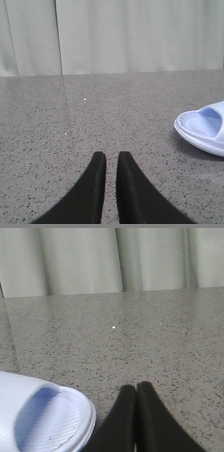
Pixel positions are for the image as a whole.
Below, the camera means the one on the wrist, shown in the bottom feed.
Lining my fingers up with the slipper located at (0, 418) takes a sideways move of 9.1 centimeters left.
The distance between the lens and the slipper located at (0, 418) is 19.2 centimeters.
